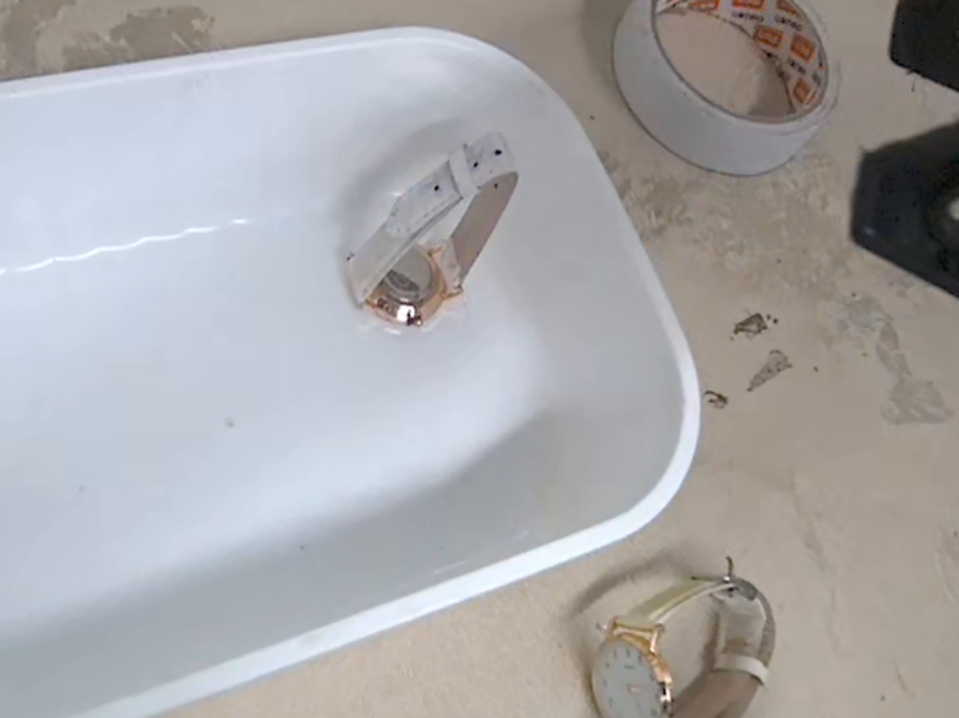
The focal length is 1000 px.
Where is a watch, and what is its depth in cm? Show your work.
Position in the image: (419, 248)
Endpoints: (372, 315), (508, 146)
Size in pixels = √((508 - 372)² + (315 - 146)²) = 217 px
Actual size ≈ 7.1 cm
Distance from the camera = focal length · actual size / size in pixels = 1000 · 7.1 / 217 = 32.7 cm
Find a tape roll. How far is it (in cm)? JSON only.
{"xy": [725, 63], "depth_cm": 42.6}
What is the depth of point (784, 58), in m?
0.427
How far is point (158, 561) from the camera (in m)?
0.290
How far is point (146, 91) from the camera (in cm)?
27.9
